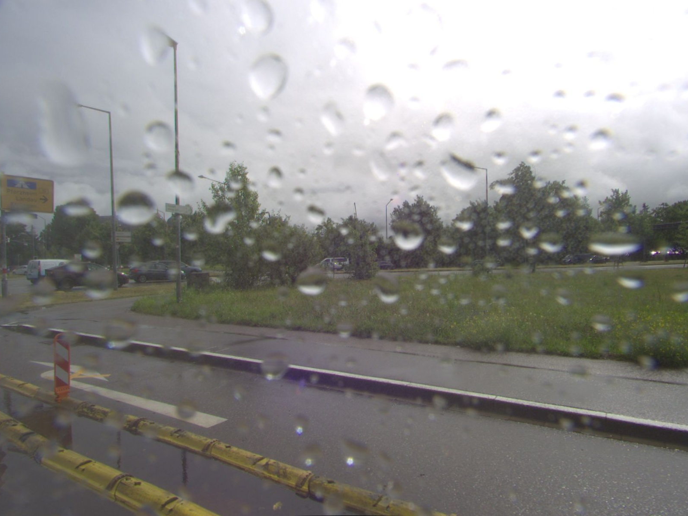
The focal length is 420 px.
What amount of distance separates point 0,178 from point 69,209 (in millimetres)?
2021

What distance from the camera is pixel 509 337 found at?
6.52 metres

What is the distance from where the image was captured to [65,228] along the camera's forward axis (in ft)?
48.9

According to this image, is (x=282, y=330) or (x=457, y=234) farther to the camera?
(x=457, y=234)

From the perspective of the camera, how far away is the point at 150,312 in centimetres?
1232

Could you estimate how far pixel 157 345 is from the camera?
767cm

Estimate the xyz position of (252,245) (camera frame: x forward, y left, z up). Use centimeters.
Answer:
(1943, 421, 56)

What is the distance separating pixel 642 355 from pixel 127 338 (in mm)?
8723

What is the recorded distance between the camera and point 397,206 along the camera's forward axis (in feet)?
217

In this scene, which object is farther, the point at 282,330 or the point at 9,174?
the point at 9,174

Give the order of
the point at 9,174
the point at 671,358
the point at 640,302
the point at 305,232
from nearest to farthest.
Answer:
the point at 671,358 < the point at 640,302 < the point at 9,174 < the point at 305,232

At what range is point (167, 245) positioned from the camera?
236 ft

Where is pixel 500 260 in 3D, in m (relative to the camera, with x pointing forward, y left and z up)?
(77.12, -28.60, -0.43)

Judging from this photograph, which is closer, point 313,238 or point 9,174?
point 9,174

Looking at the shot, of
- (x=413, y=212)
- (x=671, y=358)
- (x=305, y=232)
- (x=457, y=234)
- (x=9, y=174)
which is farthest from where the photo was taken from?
(x=457, y=234)

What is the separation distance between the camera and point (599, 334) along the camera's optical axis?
665cm

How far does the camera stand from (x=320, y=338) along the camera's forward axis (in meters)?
7.80

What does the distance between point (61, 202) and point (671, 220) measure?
9357 cm

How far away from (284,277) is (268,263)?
6.86 ft

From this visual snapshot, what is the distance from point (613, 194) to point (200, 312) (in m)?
83.6

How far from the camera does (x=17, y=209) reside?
13936 mm

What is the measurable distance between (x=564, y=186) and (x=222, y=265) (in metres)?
34.3

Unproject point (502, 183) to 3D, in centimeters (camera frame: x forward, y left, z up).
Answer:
(4200, -1570, 713)
